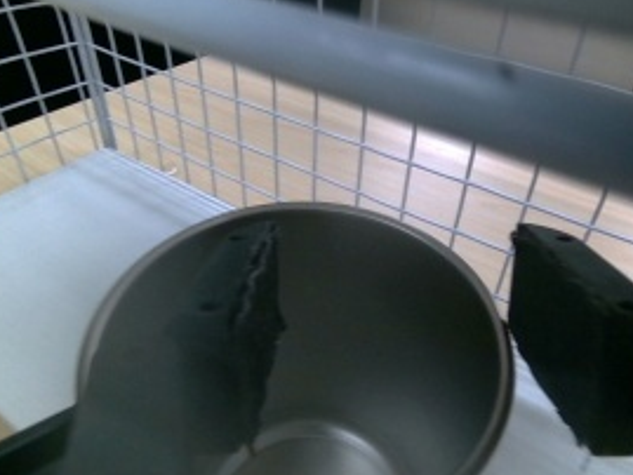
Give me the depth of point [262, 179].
35.0 cm
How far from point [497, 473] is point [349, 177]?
21.9 cm
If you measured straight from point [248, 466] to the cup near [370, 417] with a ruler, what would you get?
4.4 cm
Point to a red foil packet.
not in view
